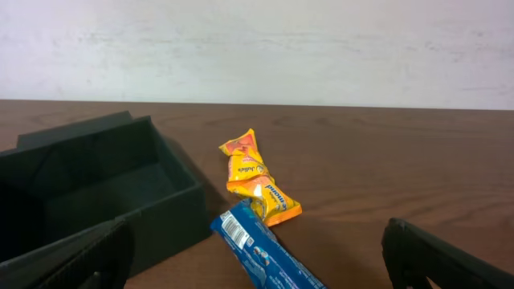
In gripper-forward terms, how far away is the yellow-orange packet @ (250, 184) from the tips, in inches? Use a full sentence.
Measured along the approach axis, the fingertips are short of the yellow-orange packet @ (250, 184) by 7.8 in.
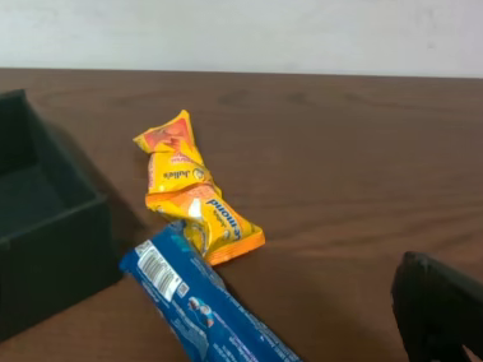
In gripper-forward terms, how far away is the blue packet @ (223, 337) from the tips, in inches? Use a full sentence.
Measured along the approach axis, the fingertips are short of the blue packet @ (223, 337) by 3.2 in.
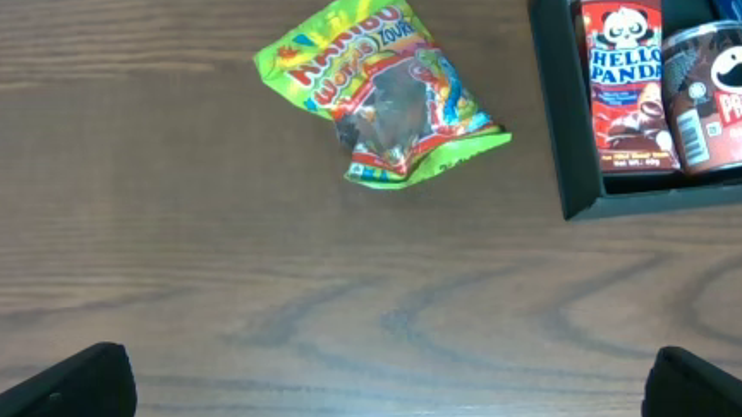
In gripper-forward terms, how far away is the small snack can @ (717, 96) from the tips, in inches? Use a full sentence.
Measured along the approach axis, the fingertips are short of the small snack can @ (717, 96) by 11.3 in.
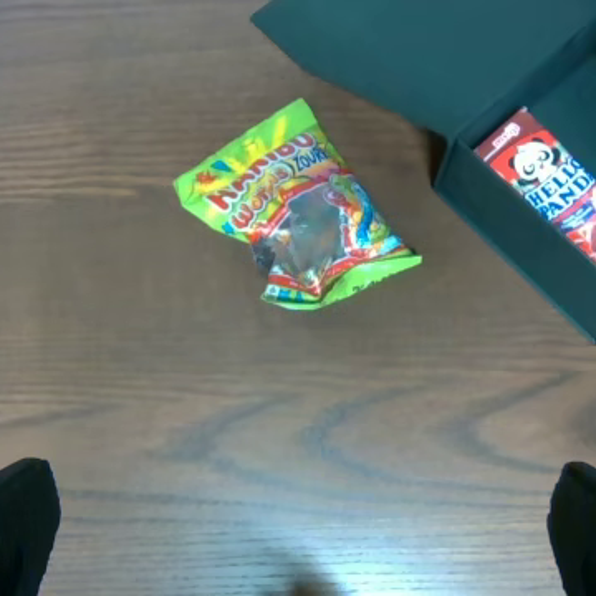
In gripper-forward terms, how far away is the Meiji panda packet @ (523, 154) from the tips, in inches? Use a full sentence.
Measured along the approach axis, the fingertips are short of the Meiji panda packet @ (523, 154) by 13.1 in.
